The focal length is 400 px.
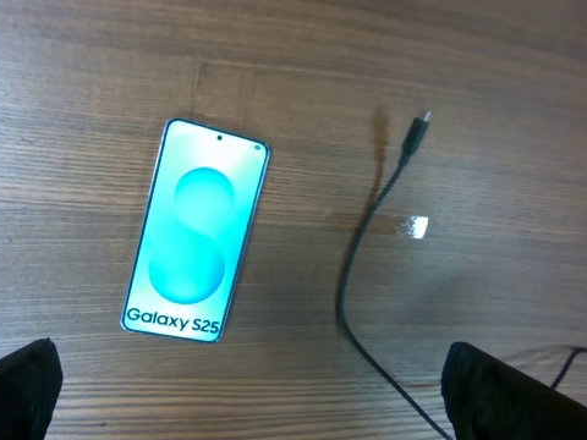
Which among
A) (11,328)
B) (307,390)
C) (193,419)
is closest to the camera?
(11,328)

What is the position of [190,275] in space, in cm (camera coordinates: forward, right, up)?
(26.3, -7.0, -3.8)

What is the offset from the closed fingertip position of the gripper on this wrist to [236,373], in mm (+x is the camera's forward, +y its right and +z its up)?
(202, -34, -82)

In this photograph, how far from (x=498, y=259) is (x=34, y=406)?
0.360 m

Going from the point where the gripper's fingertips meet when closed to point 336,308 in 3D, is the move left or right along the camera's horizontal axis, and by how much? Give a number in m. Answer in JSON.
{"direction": "right", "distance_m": 0.043}

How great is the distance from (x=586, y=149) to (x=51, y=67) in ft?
1.390

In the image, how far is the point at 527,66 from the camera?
331mm

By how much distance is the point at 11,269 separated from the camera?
0.234m

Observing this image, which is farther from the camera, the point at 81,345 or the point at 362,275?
the point at 362,275

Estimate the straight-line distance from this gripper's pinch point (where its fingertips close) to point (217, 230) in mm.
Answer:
177

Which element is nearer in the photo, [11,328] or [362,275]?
[11,328]

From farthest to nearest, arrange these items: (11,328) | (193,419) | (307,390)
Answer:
1. (307,390)
2. (193,419)
3. (11,328)

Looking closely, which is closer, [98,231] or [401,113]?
[98,231]

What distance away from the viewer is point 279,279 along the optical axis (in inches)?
11.57

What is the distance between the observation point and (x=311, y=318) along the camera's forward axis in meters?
0.308

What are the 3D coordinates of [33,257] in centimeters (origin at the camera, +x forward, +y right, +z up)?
(23.7, -16.5, -2.4)

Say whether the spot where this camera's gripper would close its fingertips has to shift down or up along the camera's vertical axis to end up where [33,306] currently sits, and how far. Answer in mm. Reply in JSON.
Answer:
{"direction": "down", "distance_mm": 22}

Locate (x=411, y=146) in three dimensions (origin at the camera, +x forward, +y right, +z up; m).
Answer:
(0.308, 0.088, 0.056)

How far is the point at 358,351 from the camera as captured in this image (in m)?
0.328

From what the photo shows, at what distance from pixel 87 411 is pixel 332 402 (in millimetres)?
188

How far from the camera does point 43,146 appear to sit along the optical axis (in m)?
0.229

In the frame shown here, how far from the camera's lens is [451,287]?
13.61 inches

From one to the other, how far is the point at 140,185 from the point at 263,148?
0.085 m

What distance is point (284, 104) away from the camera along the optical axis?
27.2cm

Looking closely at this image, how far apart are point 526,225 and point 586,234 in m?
0.071

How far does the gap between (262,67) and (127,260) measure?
0.516ft

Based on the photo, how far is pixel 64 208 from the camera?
0.782 ft
